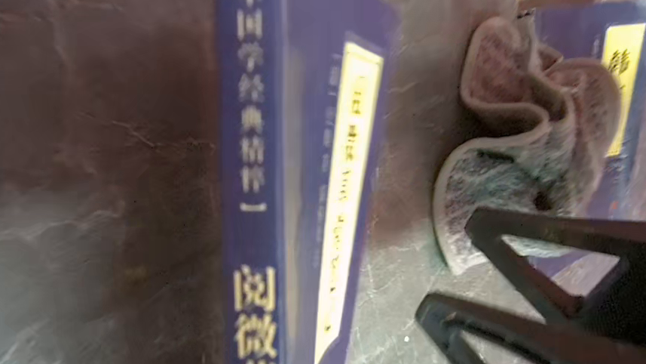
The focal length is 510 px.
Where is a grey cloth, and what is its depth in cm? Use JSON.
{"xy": [543, 99], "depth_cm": 28.4}
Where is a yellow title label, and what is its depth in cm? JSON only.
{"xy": [624, 36], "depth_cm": 37.0}
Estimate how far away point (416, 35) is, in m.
0.268
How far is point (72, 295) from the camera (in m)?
0.166
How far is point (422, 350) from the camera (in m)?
0.307
